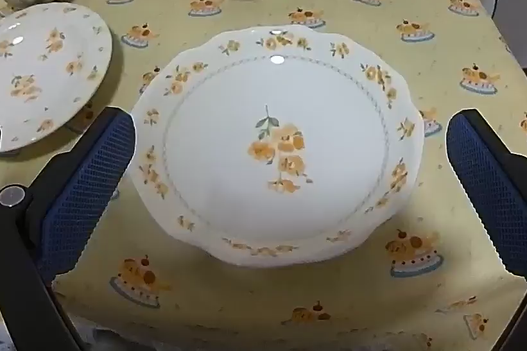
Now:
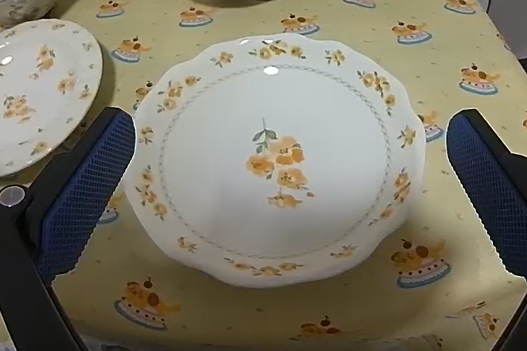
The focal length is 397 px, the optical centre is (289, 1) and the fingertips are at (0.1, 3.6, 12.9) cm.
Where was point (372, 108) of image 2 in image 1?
[373, 101]
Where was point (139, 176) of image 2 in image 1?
[143, 156]
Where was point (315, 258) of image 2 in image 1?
[311, 241]
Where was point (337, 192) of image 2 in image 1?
[335, 179]
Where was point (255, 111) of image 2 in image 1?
[259, 98]
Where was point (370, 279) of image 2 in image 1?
[363, 266]
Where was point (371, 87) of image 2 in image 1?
[373, 80]
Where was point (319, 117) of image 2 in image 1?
[321, 106]
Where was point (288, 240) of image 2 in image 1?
[285, 224]
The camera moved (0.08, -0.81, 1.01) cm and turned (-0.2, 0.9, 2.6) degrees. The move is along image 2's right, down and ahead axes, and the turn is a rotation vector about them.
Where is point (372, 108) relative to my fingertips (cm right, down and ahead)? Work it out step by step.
Match in image 1: (373, 101)
Lens distortion: too large to triangulate
Depth ~ 29.6 cm
Right of the camera ~ 6.4 cm
Down from the camera ~ 8.3 cm
From the fingertips = (right, down, depth) - fingertips = (6.4, 8.3, 29.6) - (0.1, 3.6, 12.9) = (6.3, 4.7, 16.7) cm
Between the fingers? no
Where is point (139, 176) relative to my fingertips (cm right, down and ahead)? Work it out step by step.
Match in image 1: (143, 156)
Lens distortion: too large to triangulate
Depth ~ 24.3 cm
Right of the camera ~ -10.5 cm
Down from the camera ~ 12.2 cm
From the fingertips = (right, down, depth) - fingertips = (-10.5, 12.2, 24.3) - (0.1, 3.6, 12.9) = (-10.6, 8.6, 11.4) cm
Between the fingers? no
